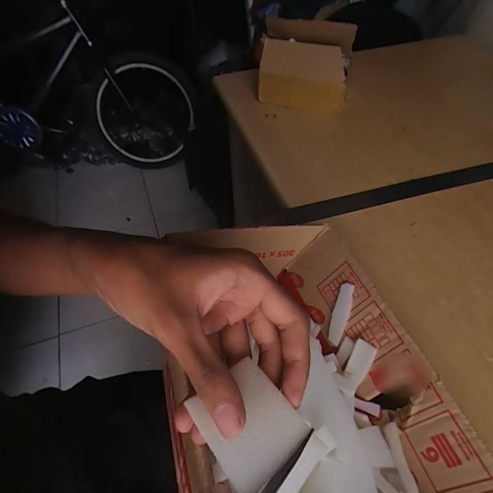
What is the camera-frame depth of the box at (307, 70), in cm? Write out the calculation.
Edge pixels: (313, 20), (299, 109)
Physical span across the view: about 14.6 cm
Span in the image = sqrt((313 - 299)^2 + (109 - 20)^2) = 90 px
Focal length: about 320 px
Depth = focal length * physical span / span in the image = 320 * 14.6 / 90 = 51.9 cm
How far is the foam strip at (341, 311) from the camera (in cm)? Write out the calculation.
Edge pixels: (349, 283), (332, 344)
Physical span across the view: about 5.8 cm
Span in the image = sqrt((349 - 332)^2 + (344 - 283)^2) = 63 px
Depth = focal length * physical span / span in the image = 320 * 5.8 / 63 = 29.5 cm
